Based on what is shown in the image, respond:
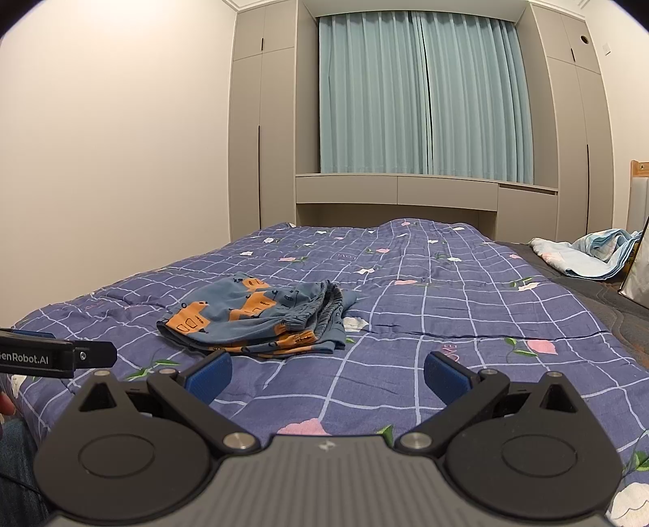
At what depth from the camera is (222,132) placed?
77.48 inches

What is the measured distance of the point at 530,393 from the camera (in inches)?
2.81

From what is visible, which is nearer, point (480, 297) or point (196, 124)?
point (480, 297)

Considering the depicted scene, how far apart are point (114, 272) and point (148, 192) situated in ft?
1.615

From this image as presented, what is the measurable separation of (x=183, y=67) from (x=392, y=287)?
199.6 cm

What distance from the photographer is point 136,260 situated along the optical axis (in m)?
1.408

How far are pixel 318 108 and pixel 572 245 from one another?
2.144m

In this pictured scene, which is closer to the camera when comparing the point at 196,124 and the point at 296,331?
the point at 296,331

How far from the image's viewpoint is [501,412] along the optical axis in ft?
0.249

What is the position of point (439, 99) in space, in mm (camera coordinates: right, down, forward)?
(885, -1446, 1966)

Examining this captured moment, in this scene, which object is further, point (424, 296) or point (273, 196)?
point (273, 196)

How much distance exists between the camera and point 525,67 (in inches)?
64.47

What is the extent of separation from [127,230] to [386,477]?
1709 mm

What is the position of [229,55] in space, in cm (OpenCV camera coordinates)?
(-79.0, -180.7, 181.4)

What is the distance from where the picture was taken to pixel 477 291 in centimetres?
48.5

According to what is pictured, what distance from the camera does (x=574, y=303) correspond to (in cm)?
35.6

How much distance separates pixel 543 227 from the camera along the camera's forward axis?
5.294 feet
